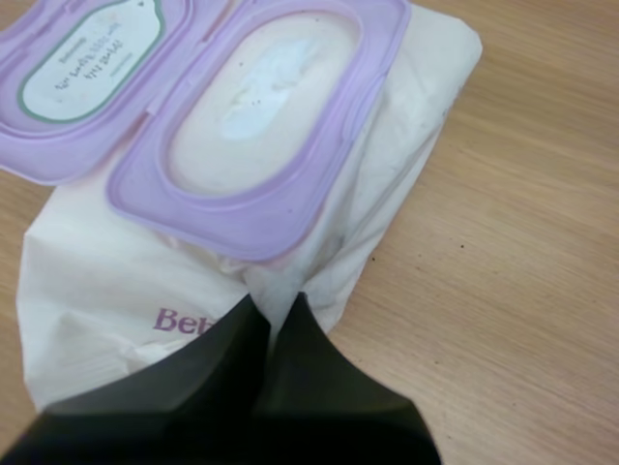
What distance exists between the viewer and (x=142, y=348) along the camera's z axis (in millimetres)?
130

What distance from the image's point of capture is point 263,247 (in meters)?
0.11

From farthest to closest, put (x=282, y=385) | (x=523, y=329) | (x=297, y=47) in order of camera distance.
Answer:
1. (x=523, y=329)
2. (x=297, y=47)
3. (x=282, y=385)

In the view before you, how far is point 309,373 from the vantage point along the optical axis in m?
0.07

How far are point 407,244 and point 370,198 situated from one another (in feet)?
0.15

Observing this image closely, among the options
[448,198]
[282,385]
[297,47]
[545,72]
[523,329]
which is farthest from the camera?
[545,72]

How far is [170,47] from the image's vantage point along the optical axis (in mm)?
145

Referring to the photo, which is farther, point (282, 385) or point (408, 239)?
point (408, 239)

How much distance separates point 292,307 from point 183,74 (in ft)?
0.31

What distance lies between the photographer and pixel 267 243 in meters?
0.11

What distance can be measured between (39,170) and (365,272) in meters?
0.14

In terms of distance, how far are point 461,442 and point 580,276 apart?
0.329 ft

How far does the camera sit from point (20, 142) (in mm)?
125

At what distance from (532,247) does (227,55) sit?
168mm

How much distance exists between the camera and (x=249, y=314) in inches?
4.08

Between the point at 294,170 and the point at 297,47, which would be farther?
the point at 297,47

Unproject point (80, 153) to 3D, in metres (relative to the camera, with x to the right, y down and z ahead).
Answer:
(-0.079, -0.026, 0.125)

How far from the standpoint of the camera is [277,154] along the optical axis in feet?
0.42

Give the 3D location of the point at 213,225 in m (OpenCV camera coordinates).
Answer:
(-0.031, -0.002, 0.114)

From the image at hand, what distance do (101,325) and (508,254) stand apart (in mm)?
181

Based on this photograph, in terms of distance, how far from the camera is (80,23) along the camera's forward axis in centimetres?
14.6

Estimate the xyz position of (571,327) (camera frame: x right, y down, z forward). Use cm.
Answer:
(11.8, 4.5, 17.3)

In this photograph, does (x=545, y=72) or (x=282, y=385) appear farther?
(x=545, y=72)
